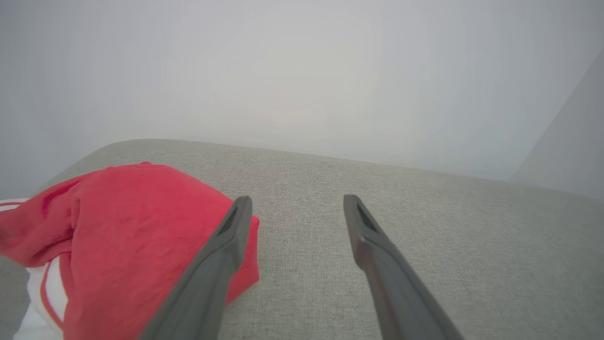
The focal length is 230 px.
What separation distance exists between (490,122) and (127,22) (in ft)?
2.797

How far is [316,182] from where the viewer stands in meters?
0.336

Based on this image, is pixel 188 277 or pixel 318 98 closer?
pixel 188 277

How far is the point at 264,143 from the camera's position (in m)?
0.587

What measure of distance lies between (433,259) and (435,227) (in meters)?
0.054

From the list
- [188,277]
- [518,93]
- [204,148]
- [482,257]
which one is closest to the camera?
[188,277]

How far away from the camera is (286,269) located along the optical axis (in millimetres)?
213

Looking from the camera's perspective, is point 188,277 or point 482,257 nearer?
point 188,277

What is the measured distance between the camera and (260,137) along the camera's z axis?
579mm

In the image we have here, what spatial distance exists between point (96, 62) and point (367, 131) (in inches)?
25.03

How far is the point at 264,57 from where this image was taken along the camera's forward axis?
1.596ft

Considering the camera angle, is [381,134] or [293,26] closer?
[293,26]

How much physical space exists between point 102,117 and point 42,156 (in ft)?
0.819

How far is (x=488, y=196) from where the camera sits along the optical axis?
37.2cm

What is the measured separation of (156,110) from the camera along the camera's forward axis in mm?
545

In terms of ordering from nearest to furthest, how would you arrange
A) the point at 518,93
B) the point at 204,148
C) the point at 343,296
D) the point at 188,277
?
the point at 188,277 < the point at 343,296 < the point at 204,148 < the point at 518,93

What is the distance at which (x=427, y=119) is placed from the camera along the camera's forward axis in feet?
1.839

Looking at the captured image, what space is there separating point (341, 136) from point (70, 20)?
0.634 meters

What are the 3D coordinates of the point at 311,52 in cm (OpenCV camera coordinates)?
(2.2, -23.4, 48.1)

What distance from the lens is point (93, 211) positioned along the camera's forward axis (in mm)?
136

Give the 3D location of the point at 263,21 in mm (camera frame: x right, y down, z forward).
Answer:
(-74, -281, 450)

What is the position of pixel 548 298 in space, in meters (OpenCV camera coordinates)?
(0.253, 0.136, 0.218)

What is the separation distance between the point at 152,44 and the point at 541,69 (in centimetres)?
86.1
